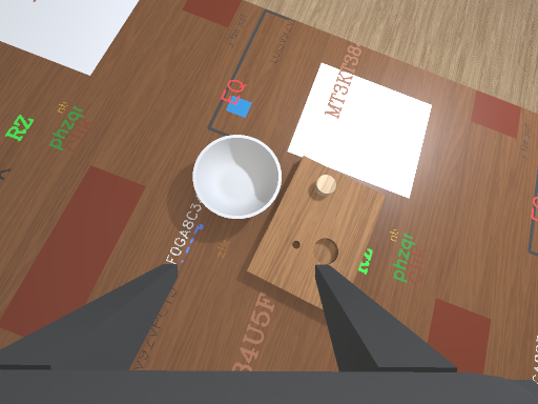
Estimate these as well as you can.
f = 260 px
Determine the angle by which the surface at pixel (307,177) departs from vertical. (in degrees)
90
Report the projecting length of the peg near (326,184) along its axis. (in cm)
1
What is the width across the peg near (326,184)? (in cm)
2
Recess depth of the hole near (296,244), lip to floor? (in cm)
1
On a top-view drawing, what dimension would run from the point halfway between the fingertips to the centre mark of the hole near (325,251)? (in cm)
8
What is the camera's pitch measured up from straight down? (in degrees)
14
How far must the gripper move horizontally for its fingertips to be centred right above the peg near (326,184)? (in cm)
11
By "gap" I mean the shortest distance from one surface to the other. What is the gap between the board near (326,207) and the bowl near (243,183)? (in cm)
1
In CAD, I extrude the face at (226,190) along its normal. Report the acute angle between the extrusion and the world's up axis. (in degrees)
2
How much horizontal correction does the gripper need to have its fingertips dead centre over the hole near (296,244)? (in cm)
5
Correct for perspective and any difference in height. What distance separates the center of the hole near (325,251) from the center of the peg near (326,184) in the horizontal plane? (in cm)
6
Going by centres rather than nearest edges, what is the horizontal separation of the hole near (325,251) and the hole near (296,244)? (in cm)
3
